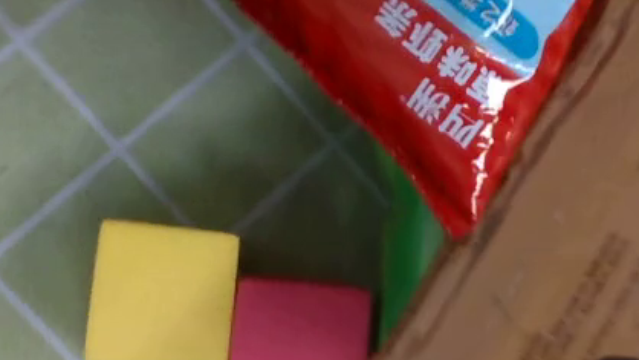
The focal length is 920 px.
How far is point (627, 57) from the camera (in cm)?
21.4
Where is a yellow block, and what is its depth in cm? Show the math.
Location: (159, 294)
Opposite edges: (91, 293), (232, 308)
Span in the image = sqrt((232 - 91)**2 + (308 - 293)**2) = 142 px
Physical span ~ 3.5 cm
Depth = focal length * physical span / span in the image = 920 * 3.5 / 142 = 22.7 cm
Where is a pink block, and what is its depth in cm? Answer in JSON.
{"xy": [297, 354], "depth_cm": 23.6}
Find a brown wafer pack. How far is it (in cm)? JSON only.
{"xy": [587, 288], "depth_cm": 20.2}
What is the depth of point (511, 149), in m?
0.205
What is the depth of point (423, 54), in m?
0.200
